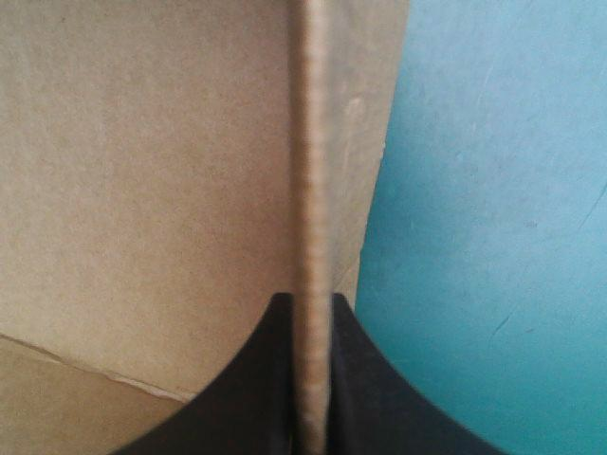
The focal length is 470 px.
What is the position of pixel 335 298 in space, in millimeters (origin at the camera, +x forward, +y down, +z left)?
(116, 23, -8)

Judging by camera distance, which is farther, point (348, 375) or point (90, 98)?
point (90, 98)

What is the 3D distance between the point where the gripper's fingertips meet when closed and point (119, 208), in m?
0.108

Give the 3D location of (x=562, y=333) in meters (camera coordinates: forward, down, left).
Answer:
(0.232, 0.063, -0.127)

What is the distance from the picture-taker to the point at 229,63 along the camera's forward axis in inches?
6.59

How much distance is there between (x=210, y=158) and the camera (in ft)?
0.585

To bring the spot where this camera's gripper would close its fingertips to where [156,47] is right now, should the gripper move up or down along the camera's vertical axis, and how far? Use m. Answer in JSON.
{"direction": "up", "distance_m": 0.089}

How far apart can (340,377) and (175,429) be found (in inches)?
1.15

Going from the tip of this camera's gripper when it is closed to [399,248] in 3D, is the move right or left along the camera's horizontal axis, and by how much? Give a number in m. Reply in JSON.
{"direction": "right", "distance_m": 0.048}

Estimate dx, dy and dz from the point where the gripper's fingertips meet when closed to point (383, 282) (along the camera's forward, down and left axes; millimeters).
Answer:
(122, 8, -41)

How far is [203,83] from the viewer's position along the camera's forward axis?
171mm

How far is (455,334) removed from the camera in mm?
242

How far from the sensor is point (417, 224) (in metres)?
0.236

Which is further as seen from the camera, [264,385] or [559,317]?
[559,317]

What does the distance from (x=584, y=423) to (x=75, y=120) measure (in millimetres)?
277

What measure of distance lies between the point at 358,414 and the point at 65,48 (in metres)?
0.173

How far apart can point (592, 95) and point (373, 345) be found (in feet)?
0.633

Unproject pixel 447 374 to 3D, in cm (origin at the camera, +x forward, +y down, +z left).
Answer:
(24.6, 8.8, -7.5)

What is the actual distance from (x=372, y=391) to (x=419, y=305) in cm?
17.5

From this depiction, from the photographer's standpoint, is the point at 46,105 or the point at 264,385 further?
the point at 46,105

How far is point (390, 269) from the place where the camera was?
9.54 inches

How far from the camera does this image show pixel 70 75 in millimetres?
181

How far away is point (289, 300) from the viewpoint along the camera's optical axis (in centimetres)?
11.4

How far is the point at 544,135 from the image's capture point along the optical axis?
222mm

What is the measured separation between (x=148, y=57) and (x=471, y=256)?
17.2 centimetres
